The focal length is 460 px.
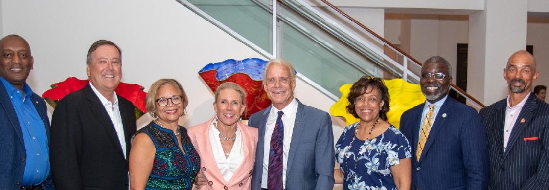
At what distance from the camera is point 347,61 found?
5.04 metres

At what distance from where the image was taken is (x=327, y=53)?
16.5 ft

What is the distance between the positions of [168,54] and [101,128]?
2.51 metres

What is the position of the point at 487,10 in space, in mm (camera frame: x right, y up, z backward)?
(3359, 1332, -7111)

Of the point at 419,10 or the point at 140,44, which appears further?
the point at 419,10

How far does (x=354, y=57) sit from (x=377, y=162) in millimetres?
2829

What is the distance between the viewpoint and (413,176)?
2.51 meters

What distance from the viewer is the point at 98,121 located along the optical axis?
2458 millimetres

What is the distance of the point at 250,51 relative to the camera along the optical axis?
4892 mm

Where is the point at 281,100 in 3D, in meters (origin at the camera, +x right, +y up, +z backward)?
(0.04, -0.03, -2.52)

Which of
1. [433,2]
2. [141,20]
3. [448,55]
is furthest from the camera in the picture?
[448,55]

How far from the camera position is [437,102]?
254 cm

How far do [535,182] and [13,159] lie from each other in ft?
9.00

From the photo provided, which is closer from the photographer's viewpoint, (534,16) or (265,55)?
(265,55)

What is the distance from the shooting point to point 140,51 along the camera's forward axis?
16.0 feet

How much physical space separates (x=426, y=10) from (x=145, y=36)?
4.60 meters

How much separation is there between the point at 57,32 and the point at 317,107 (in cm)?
276

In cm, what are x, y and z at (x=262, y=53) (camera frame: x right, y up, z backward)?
(-12, 44, -488)

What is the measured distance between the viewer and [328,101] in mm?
4941

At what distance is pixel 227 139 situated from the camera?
249cm

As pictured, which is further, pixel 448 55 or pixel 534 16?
pixel 448 55

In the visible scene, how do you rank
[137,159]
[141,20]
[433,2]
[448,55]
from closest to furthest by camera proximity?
[137,159]
[141,20]
[433,2]
[448,55]

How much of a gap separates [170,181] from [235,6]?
2928 millimetres
